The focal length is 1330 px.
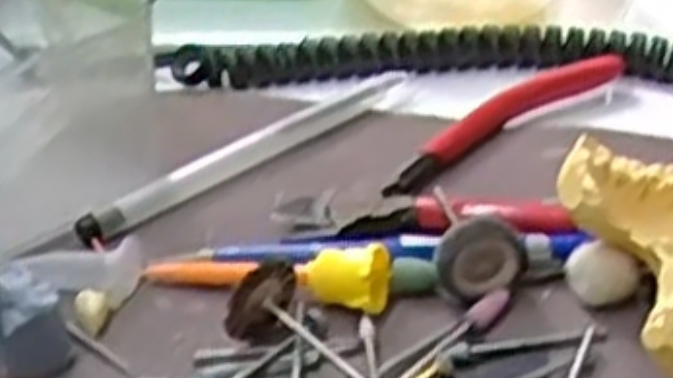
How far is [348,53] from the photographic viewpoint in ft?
1.57

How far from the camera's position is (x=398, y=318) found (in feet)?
1.20

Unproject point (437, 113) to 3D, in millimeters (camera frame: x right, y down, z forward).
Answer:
(34, -26, 451)

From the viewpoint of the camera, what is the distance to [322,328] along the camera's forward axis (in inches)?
13.93

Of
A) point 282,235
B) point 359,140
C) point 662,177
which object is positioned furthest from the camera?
point 359,140

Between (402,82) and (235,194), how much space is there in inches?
3.08

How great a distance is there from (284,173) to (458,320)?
0.10 metres

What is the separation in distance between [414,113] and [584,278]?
118 mm

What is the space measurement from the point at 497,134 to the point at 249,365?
0.442 feet

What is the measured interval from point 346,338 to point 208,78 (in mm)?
154

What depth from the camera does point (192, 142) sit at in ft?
1.48

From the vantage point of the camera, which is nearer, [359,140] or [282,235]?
[282,235]

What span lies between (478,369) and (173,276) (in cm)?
9.5

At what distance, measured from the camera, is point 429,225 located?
0.39 meters

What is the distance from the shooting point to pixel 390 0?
19.39 inches

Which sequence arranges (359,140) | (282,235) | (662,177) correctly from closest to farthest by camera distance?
1. (662,177)
2. (282,235)
3. (359,140)

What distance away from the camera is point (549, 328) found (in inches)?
14.05

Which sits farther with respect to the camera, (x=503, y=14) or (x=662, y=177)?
(x=503, y=14)

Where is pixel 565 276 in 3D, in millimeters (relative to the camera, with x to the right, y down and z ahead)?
(62, 24, 362)

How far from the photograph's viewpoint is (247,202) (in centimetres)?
41.7

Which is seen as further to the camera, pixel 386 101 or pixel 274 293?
pixel 386 101

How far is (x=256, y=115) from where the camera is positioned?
46.5 cm

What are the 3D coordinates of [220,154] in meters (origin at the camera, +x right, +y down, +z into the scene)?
(-0.037, -0.011, 0.428)
